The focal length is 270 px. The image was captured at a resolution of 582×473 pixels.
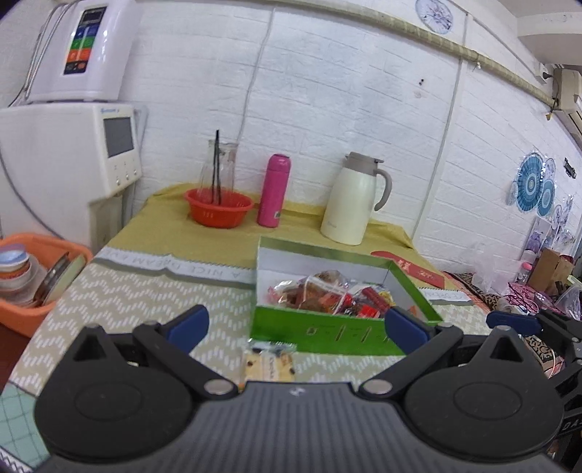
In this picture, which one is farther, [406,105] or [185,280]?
[406,105]

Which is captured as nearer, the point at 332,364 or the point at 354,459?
the point at 354,459

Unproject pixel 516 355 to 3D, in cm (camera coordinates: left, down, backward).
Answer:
(-7.3, 3.8, -6.3)

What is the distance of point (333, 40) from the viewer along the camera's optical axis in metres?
0.64

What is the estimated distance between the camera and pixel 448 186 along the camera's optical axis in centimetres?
89.3

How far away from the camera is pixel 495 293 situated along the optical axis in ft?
2.89

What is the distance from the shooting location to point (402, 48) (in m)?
0.67

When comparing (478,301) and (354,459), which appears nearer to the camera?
(354,459)

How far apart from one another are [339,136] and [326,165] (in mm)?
98

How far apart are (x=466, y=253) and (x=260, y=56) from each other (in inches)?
43.63

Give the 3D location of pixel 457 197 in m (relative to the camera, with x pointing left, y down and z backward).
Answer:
(-0.612, -0.172, -0.921)

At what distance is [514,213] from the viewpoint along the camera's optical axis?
1.02 metres

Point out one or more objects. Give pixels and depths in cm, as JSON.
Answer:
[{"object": "packet", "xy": [269, 364], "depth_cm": 28.1}]

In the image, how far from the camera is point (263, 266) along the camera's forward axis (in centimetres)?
50.4

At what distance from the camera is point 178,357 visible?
70mm

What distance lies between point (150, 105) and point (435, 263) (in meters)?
1.17

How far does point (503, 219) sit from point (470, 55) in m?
0.76

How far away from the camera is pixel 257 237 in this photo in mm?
646
